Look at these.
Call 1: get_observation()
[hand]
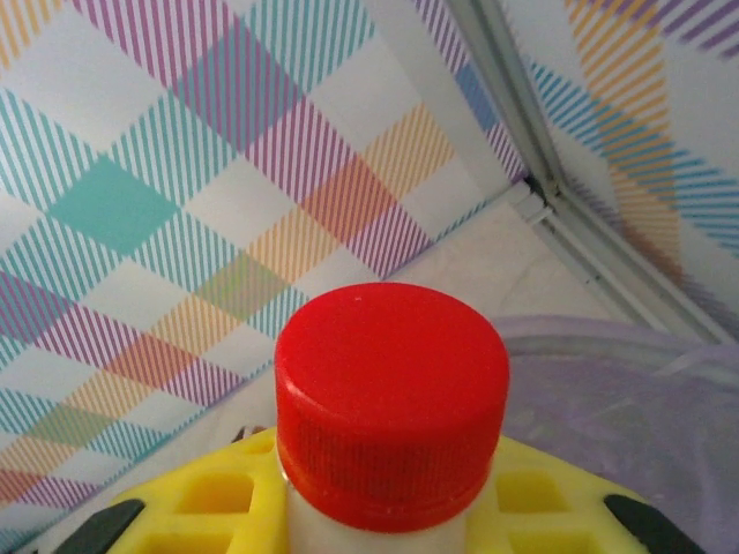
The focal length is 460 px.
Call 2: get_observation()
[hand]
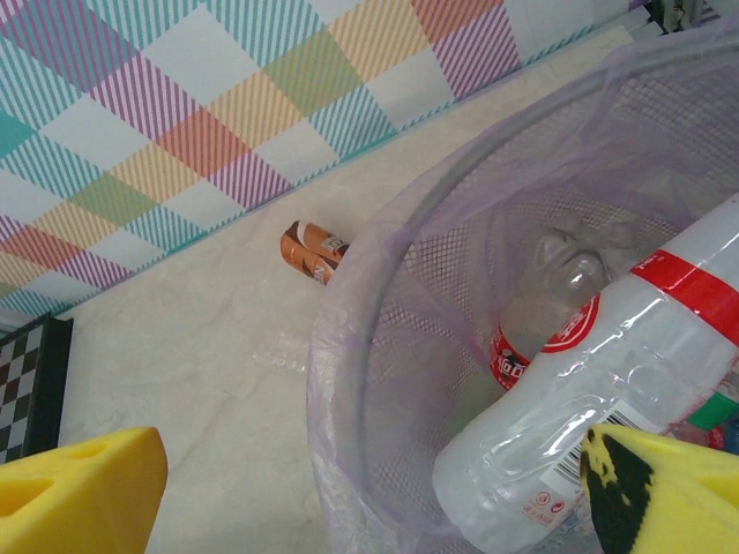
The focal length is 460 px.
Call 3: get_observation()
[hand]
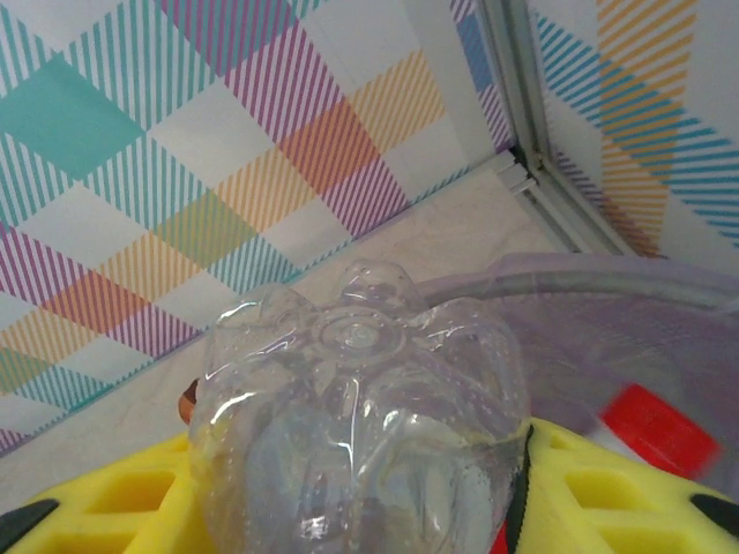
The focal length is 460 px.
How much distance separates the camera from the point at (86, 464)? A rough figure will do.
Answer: About 61 centimeters.
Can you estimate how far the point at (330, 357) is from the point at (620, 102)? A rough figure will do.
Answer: Approximately 39 centimeters.
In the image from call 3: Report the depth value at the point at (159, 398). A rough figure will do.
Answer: Roughly 61 centimeters.
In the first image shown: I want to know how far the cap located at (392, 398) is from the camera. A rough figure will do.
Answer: 5 centimeters, roughly.
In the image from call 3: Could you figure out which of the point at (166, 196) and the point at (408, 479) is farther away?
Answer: The point at (166, 196), it's more distant.
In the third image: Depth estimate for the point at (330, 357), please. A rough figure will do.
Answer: Estimated at 7 centimeters.
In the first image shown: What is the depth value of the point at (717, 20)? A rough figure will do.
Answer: Approximately 21 centimeters.
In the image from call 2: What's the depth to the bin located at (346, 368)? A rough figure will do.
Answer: The camera is 17 centimeters from the bin located at (346, 368).
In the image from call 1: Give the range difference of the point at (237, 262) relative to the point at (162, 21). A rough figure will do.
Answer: That's about 19 centimeters.
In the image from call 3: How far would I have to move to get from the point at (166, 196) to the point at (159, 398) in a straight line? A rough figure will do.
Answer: About 29 centimeters.
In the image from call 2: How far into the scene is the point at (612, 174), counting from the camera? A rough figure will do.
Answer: Close to 20 centimeters.
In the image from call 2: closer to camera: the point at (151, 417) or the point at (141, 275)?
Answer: The closer one is the point at (151, 417).
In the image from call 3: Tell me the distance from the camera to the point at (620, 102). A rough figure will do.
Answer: Looks like 36 centimeters.
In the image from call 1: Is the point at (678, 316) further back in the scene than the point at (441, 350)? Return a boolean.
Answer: True
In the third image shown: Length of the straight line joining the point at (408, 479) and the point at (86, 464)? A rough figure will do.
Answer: It comes to 71 centimeters.
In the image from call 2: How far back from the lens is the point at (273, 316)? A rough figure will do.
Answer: That's 59 centimeters.
